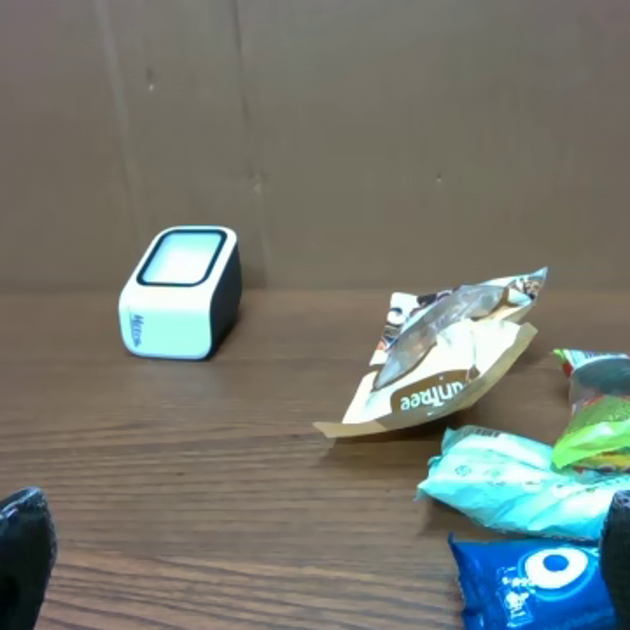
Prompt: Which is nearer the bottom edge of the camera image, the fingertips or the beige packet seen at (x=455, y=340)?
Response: the fingertips

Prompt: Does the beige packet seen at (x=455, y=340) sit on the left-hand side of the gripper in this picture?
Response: no

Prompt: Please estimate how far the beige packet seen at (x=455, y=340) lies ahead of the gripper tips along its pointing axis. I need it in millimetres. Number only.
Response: 287

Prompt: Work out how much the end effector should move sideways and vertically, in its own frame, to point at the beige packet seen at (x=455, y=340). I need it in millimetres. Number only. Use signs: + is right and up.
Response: [91, -114]

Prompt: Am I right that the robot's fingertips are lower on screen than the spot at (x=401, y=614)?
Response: no

